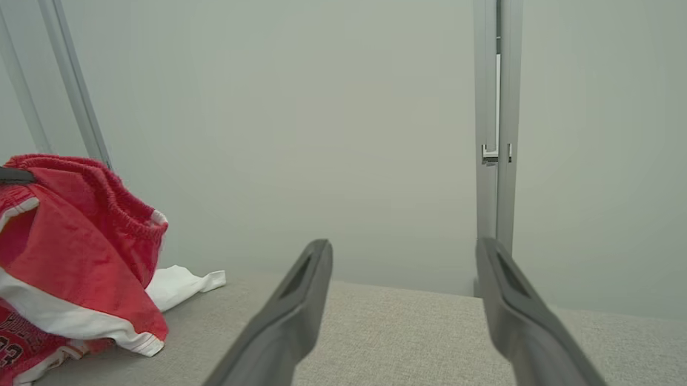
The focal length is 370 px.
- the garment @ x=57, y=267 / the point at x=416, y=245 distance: 21.4 inches
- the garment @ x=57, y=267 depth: 13.8 inches
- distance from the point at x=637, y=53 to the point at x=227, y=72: 28.5 inches
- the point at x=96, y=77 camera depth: 37.1 inches
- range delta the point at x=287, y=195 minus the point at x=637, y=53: 12.7 inches
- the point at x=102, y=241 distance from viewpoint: 15.0 inches
